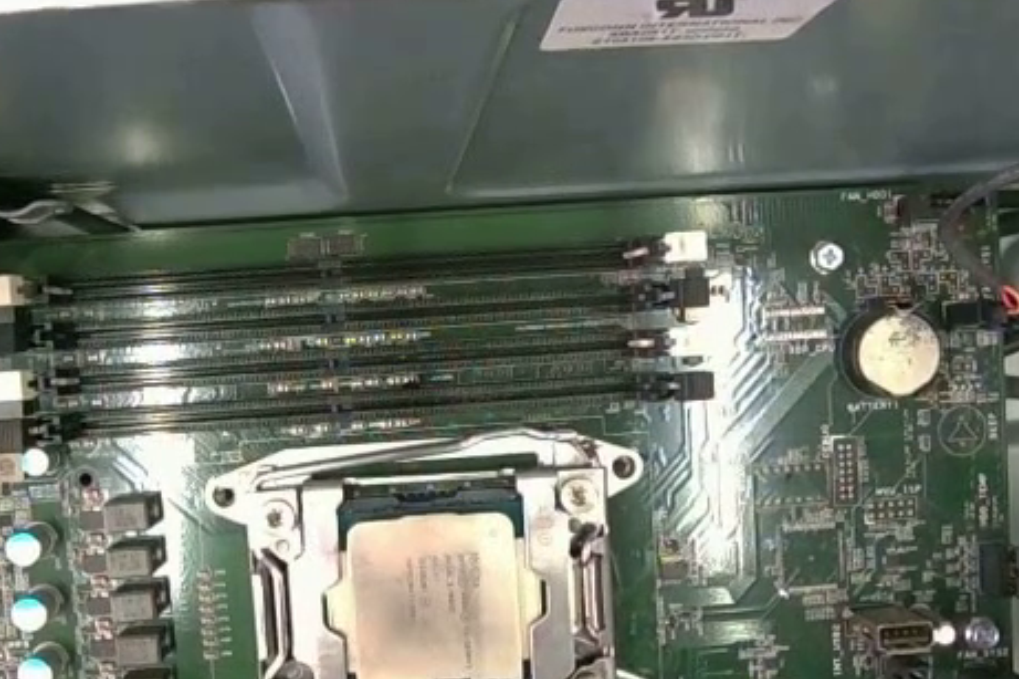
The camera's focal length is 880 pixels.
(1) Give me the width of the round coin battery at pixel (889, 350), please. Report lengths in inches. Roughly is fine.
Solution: Around 1 inch
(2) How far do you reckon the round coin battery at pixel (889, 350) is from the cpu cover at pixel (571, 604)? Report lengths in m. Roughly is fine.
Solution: Around 0.10 metres
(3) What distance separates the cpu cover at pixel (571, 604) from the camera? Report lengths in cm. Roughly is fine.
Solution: Around 20 centimetres
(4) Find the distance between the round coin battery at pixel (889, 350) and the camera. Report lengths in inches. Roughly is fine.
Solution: Around 8 inches
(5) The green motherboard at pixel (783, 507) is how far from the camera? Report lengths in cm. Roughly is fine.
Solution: Around 21 centimetres
